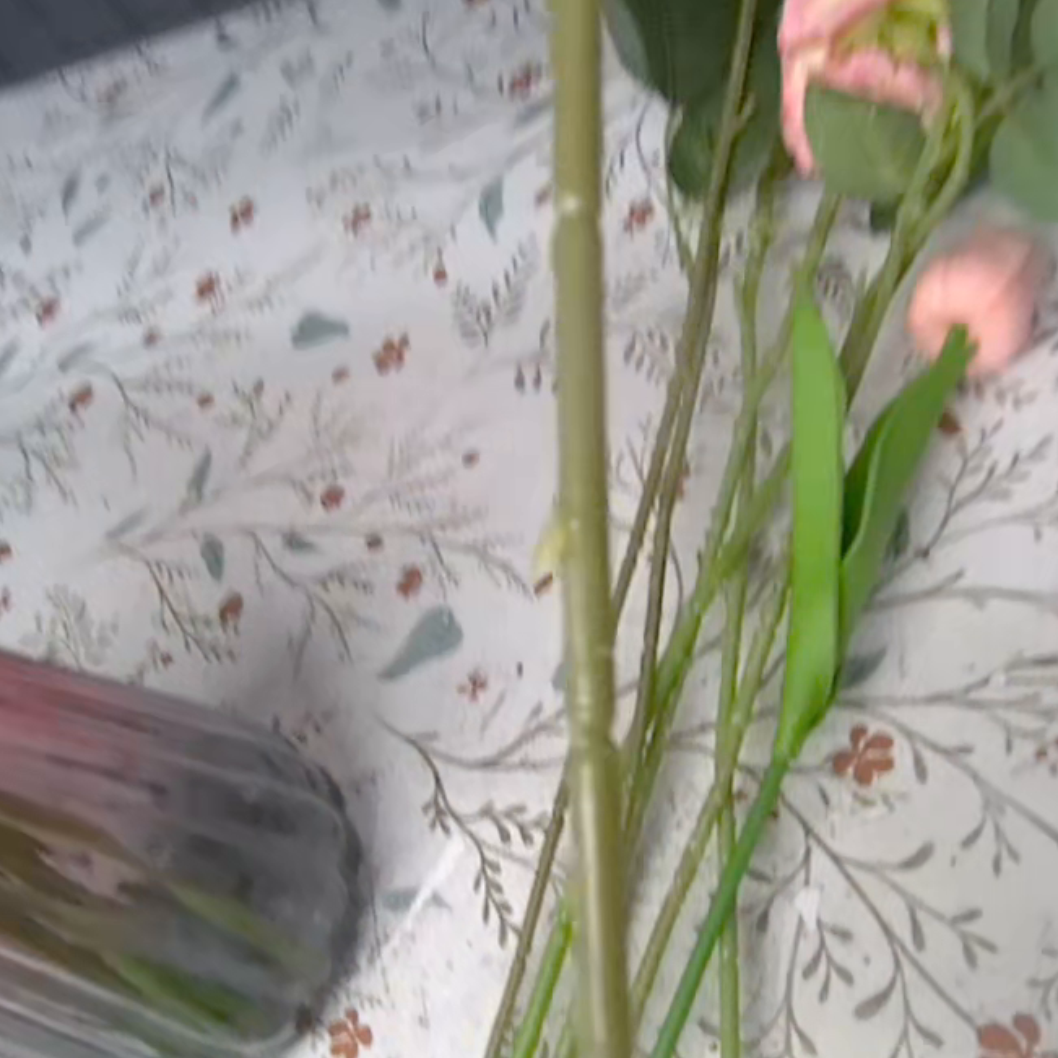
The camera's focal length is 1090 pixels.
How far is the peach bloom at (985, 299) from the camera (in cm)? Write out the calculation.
Physical span ≈ 3.2 cm
Edges: (916, 282), (1032, 311)
Span in pixels = √((1032 - 916)² + (311 - 282)²) = 120 px
Depth = focal length · physical span / span in pixels = 1090 · 3.2 / 120 = 29.1 cm
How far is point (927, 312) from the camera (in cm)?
30.1
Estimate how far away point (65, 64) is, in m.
0.655
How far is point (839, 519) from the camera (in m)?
0.271
